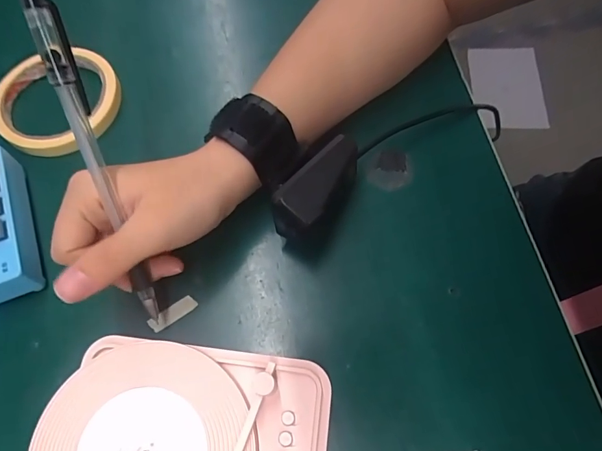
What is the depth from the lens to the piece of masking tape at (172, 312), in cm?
25.3
